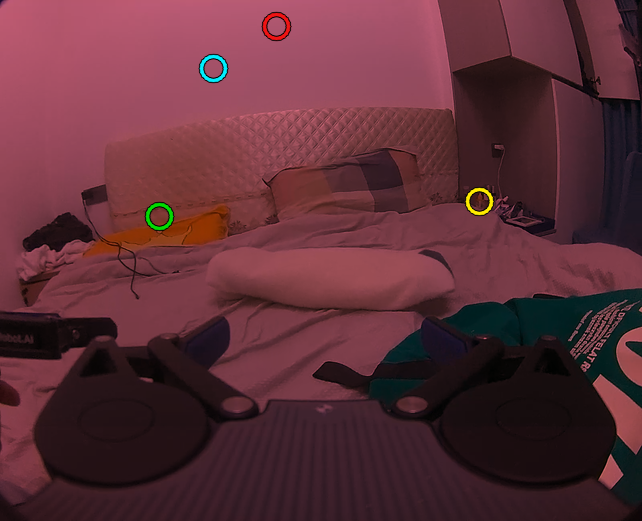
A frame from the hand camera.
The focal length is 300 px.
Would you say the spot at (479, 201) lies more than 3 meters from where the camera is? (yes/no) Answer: no
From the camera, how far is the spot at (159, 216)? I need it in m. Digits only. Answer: 1.24
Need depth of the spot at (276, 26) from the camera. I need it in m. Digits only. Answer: 1.16
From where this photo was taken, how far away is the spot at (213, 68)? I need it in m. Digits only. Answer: 1.17
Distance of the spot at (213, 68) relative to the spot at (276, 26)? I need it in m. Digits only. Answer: 0.38
